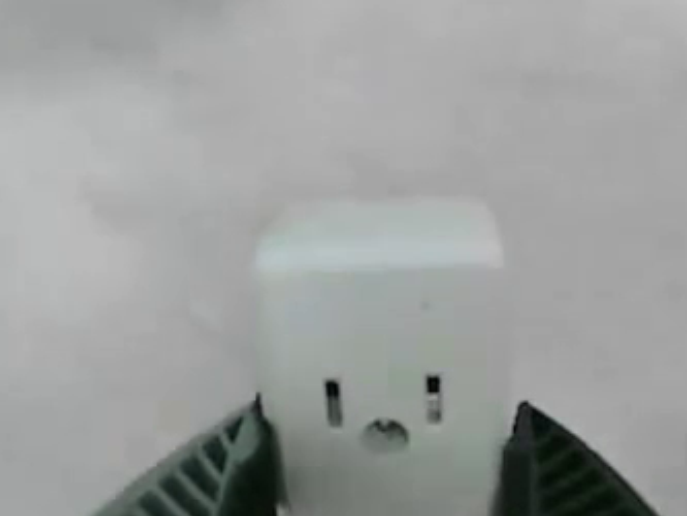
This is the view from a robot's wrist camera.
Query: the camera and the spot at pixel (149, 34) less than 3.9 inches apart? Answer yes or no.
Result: no
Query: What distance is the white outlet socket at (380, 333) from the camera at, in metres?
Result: approximately 0.109 metres
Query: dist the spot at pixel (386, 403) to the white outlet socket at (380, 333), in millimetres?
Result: approximately 10 millimetres
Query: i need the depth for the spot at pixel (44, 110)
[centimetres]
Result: approximately 13.1 centimetres
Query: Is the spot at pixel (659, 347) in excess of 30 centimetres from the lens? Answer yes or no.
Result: no
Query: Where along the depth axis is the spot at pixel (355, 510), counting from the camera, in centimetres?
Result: approximately 11.9 centimetres
